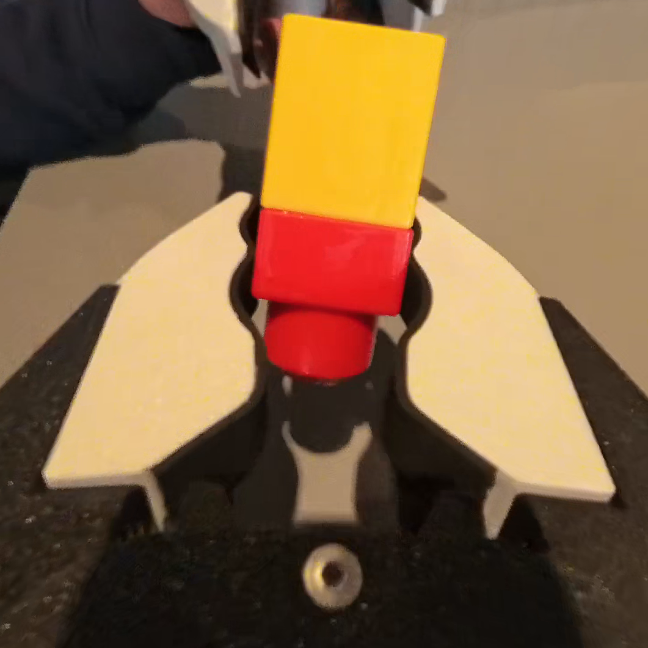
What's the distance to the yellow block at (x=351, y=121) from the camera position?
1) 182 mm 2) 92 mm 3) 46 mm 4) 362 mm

2

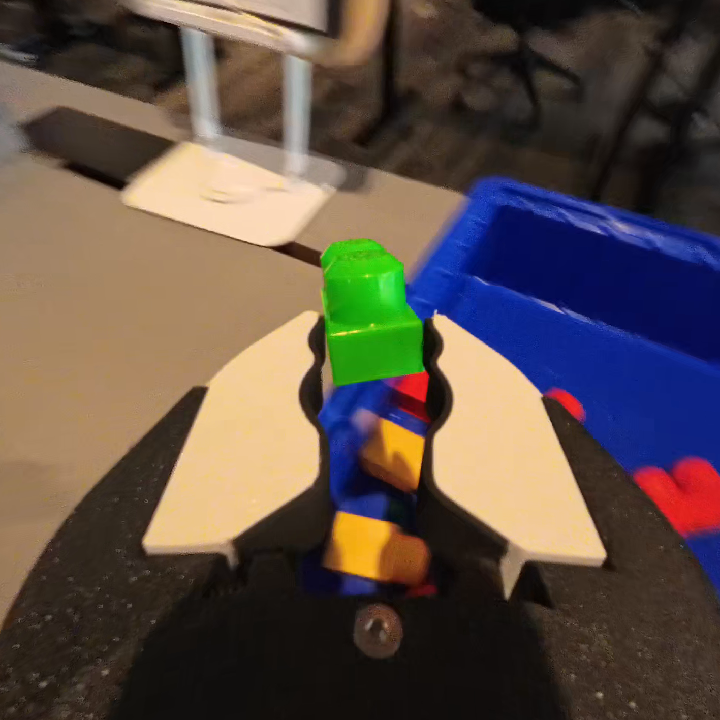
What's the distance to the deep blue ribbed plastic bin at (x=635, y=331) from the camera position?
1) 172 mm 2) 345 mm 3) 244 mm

2

